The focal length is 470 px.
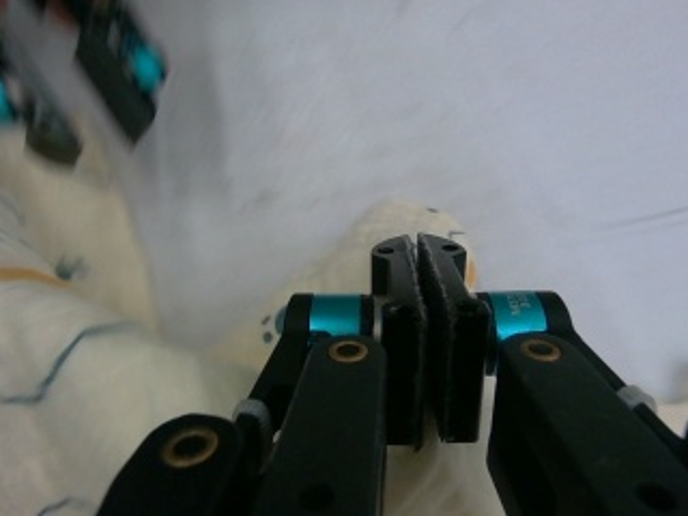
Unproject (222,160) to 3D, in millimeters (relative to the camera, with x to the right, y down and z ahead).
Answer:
(-50, -41, 198)

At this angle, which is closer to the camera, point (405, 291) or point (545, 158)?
point (405, 291)

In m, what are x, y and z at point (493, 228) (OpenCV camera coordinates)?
(0.057, -0.011, 0.176)

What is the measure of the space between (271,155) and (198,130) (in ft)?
0.119

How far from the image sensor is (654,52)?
208 mm

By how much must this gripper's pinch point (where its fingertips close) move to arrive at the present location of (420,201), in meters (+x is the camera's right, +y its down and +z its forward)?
(0.016, -0.029, 0.071)

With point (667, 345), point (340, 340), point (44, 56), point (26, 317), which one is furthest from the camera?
point (44, 56)

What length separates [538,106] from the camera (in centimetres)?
19.9

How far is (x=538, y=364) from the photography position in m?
0.065

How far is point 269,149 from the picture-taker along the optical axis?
0.199m

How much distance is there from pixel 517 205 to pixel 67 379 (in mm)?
156

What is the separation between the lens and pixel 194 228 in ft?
0.606

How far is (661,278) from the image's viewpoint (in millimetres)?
163

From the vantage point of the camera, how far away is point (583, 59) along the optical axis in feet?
0.686

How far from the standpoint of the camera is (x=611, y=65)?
206 mm

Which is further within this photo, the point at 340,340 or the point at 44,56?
the point at 44,56

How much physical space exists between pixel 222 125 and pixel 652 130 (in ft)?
0.602

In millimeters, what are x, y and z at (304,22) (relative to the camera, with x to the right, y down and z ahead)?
(-19, -116, 230)

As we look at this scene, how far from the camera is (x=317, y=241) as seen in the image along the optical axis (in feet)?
0.586

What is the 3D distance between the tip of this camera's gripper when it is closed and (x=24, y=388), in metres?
0.094

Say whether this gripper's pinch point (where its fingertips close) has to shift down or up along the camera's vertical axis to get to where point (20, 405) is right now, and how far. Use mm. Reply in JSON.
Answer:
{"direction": "down", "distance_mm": 29}

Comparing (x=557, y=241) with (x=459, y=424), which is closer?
(x=459, y=424)

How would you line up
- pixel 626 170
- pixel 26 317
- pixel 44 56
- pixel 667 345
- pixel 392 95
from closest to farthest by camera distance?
1. pixel 26 317
2. pixel 667 345
3. pixel 626 170
4. pixel 392 95
5. pixel 44 56

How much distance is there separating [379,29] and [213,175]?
109mm

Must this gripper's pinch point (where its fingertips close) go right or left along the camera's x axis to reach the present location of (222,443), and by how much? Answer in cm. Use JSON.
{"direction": "left", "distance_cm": 2.8}

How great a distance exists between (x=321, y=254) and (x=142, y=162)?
89mm

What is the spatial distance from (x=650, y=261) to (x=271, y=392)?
0.515 feet
